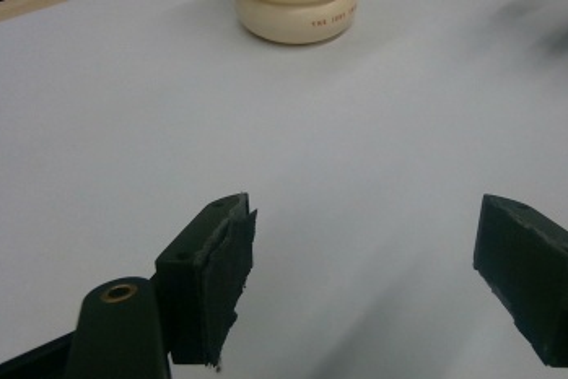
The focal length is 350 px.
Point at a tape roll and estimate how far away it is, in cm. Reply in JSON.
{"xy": [297, 21], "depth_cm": 27.0}
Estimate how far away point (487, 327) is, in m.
0.161
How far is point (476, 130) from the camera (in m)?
0.241
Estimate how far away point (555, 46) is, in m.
0.314
